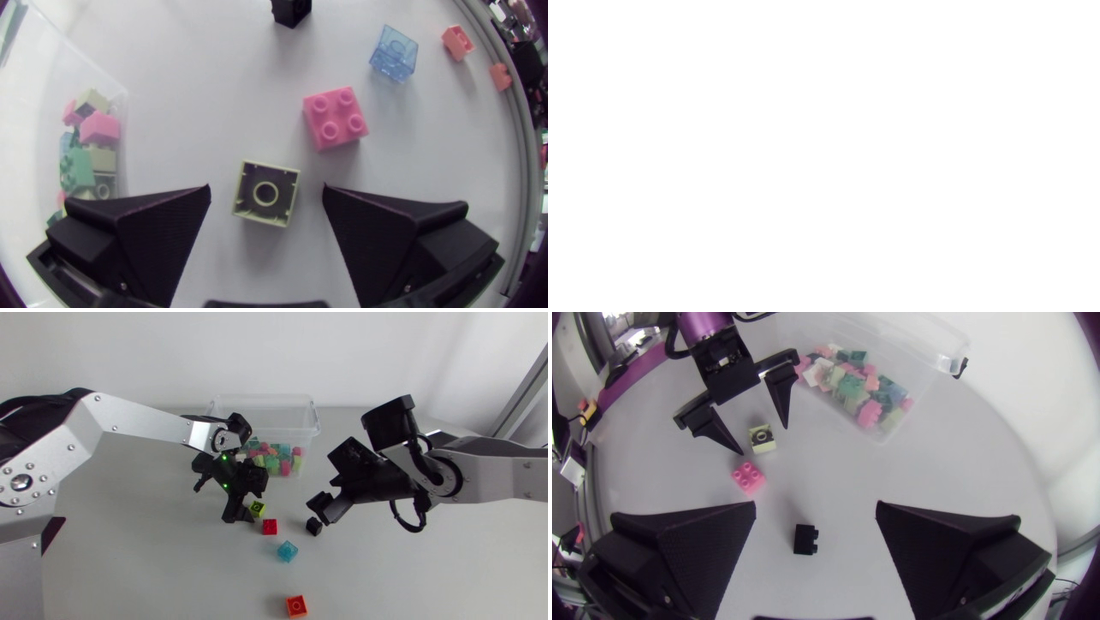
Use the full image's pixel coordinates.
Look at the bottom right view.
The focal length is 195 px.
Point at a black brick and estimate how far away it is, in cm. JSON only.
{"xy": [805, 538], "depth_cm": 18.2}
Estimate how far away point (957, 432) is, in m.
0.32
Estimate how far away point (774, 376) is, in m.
0.20
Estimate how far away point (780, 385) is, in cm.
21.0
